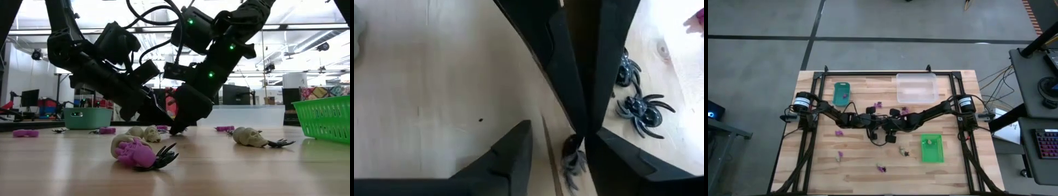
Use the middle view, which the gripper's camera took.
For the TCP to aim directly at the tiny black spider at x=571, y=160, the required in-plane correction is 0.2 inches to the right and 0.4 inches down.
